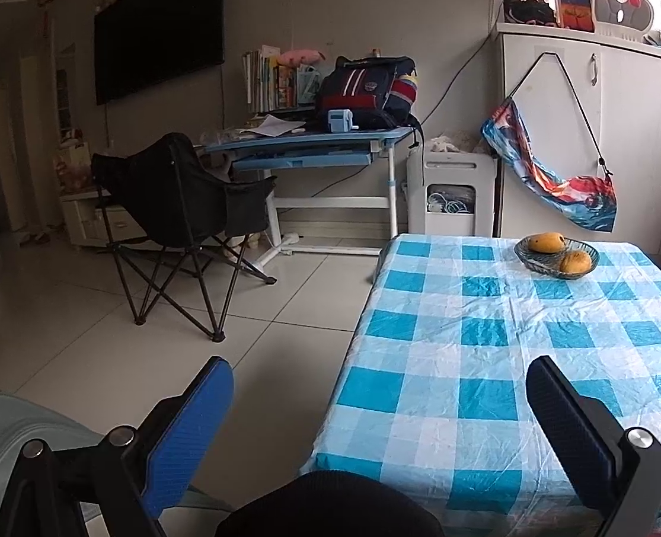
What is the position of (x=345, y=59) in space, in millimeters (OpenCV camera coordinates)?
(38, -826, 1284)

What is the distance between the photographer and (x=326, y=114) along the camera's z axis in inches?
46.05

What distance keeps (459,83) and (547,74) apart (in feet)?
1.373

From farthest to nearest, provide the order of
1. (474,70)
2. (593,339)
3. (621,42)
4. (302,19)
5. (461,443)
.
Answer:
(302,19), (474,70), (621,42), (593,339), (461,443)

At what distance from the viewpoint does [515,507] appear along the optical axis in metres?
0.219

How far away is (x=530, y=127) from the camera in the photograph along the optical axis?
114.0 centimetres

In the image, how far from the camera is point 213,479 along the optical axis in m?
0.691

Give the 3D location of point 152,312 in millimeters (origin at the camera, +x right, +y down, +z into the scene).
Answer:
(-738, 180, 1372)

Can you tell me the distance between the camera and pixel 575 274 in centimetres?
45.6

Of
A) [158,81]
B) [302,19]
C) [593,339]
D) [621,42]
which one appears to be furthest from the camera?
[158,81]

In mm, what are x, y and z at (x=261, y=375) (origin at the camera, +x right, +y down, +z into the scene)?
(-201, 304, 1006)

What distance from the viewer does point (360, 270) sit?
5.015 feet

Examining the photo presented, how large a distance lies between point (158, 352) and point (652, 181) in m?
1.994

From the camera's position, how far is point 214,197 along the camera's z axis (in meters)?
1.062

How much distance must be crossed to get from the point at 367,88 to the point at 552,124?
705 mm

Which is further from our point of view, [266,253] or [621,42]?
[266,253]

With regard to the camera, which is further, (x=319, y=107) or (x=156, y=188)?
(x=319, y=107)

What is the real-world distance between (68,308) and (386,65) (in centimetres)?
181.2

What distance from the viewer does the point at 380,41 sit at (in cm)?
139.4

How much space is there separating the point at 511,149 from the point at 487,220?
1.030ft

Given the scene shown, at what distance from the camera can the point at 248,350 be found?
1.116 metres

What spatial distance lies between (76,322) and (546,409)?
1773 millimetres
